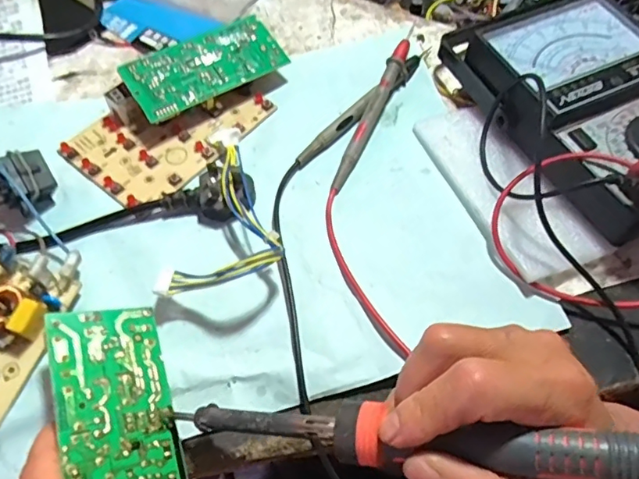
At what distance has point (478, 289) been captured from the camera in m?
0.315

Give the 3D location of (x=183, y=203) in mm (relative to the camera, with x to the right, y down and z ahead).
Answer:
(-85, -23, 337)

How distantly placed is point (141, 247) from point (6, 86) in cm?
17.9

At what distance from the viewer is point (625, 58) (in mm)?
340

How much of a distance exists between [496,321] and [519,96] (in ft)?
0.465

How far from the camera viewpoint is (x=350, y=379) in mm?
285

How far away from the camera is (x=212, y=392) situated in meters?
0.282

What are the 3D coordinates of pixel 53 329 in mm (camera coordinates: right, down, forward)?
(-131, 45, 266)

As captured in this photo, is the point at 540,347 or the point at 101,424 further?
the point at 101,424

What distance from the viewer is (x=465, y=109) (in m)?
0.380

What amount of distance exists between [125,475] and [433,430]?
14.5 cm

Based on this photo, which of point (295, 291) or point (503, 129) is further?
point (503, 129)

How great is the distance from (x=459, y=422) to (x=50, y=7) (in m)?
0.434

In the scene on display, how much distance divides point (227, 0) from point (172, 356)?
11.66 inches

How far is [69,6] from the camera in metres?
0.434

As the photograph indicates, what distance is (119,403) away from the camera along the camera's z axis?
0.866 ft

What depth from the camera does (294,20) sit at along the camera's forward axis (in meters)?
0.426

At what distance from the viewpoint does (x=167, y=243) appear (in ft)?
1.088

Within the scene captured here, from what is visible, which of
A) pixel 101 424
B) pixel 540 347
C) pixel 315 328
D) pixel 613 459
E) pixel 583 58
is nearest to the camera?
pixel 613 459

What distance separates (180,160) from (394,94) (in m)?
0.159

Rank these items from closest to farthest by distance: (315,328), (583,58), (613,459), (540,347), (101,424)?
(613,459) → (540,347) → (101,424) → (315,328) → (583,58)

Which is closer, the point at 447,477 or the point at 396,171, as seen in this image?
the point at 447,477

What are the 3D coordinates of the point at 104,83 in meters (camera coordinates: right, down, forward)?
(-0.161, -0.117, 0.402)
